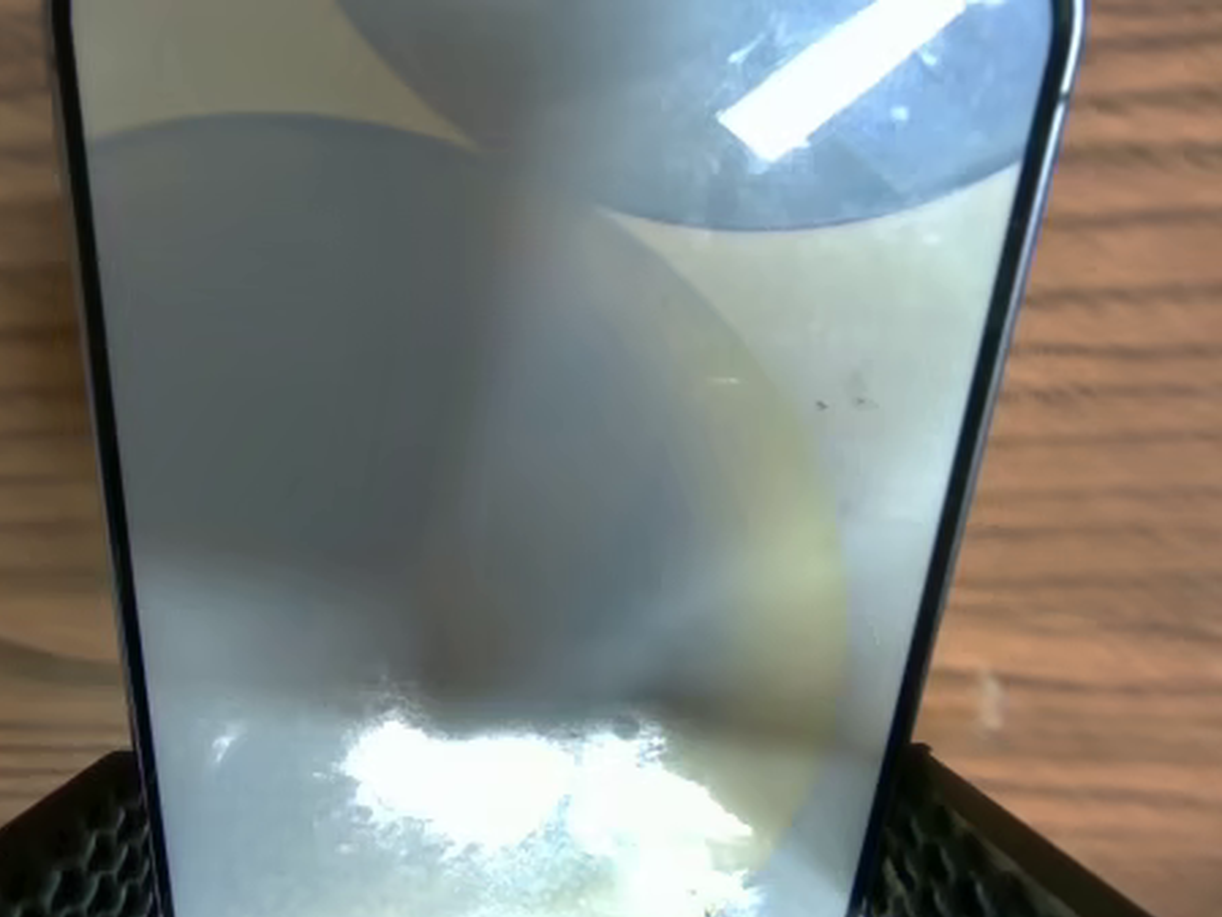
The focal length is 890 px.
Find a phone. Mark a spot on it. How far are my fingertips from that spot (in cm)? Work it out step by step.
Where the fingertips would meet: pixel (480, 804), depth ≈ 9.5 cm
Phone: pixel (556, 268), depth ≈ 6.6 cm
Ahead = object depth - fingertip depth = 6.6 - 9.5 = -2.9 cm
Right of the fingertips ≈ 0.6 cm
Down from the fingertips ≈ -5.0 cm
Straight-line distance = √(ahead² + right² + down²) = √((-2.9)² + 0.6² + (-5.0)²) = 5.8 cm
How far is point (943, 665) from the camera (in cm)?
14.8
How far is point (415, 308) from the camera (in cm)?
6.8
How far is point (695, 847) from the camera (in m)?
0.086
